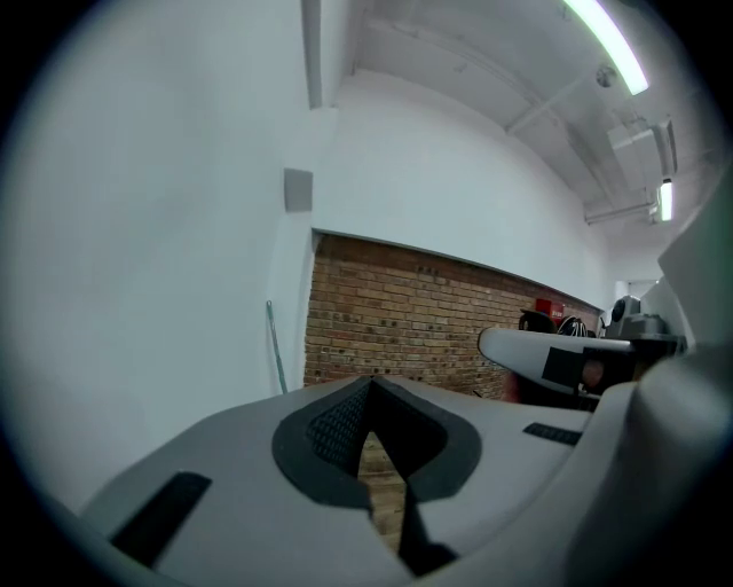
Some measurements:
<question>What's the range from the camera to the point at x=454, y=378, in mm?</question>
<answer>1256</answer>
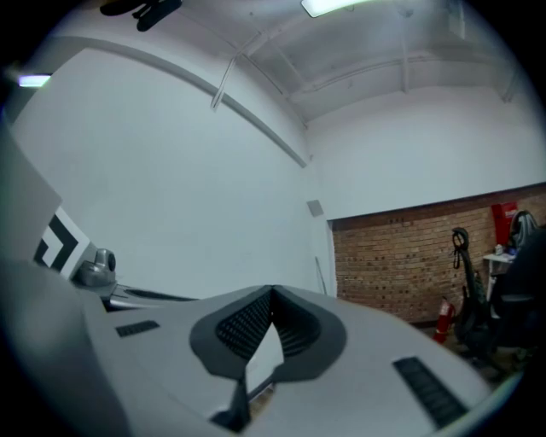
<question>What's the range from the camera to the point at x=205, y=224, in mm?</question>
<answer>544</answer>
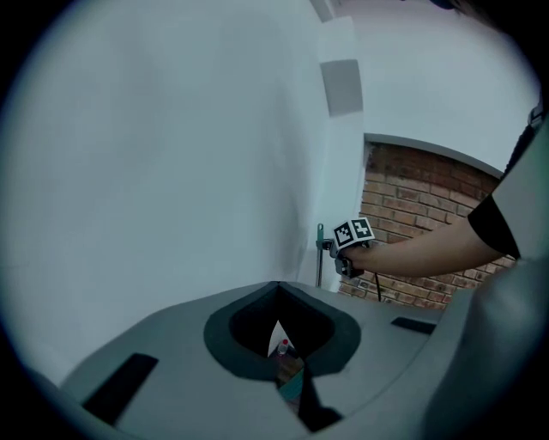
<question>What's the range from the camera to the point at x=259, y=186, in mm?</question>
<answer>242</answer>
